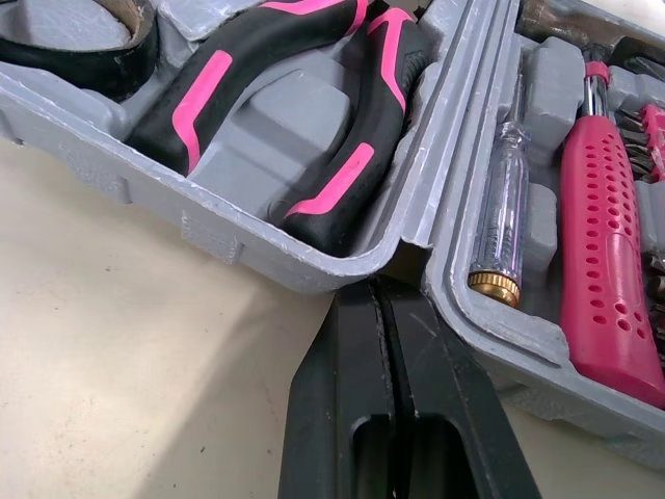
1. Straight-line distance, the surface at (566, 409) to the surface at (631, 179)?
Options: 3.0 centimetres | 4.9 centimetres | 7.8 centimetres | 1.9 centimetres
7.8 centimetres
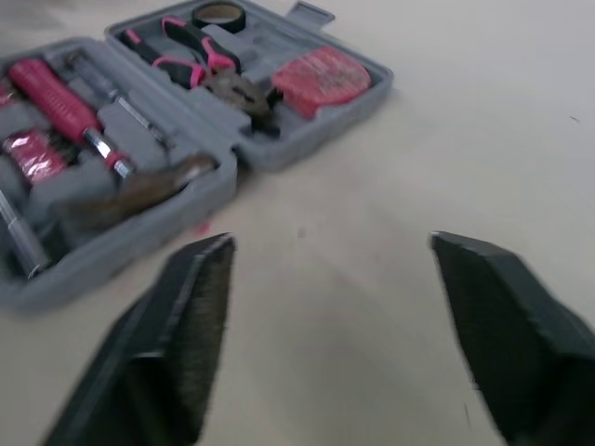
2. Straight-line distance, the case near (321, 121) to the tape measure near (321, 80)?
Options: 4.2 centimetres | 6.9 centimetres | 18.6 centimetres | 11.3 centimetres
4.2 centimetres
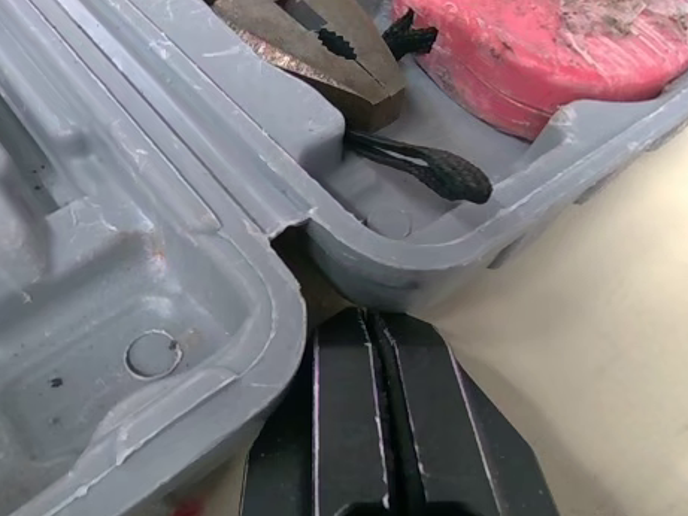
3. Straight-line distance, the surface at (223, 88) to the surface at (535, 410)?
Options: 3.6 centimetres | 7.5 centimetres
7.5 centimetres
